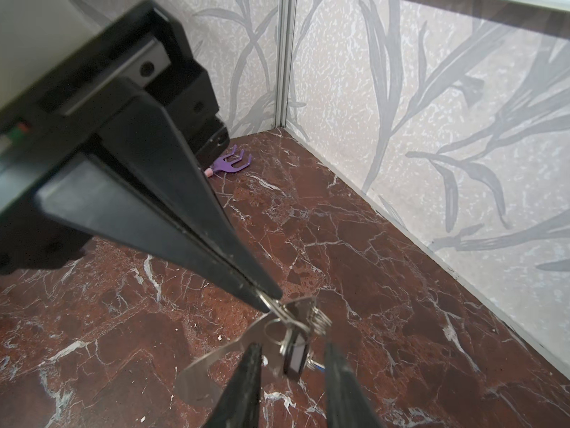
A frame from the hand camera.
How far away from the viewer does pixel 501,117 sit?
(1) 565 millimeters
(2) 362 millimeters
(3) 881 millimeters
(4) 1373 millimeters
2

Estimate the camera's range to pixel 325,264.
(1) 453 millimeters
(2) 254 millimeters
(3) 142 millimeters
1

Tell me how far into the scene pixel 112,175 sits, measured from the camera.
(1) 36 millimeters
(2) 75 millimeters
2

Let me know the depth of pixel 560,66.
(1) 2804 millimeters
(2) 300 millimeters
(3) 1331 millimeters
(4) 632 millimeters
2

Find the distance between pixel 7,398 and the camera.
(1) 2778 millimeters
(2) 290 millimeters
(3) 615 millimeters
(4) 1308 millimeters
2

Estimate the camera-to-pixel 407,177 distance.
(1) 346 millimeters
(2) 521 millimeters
2

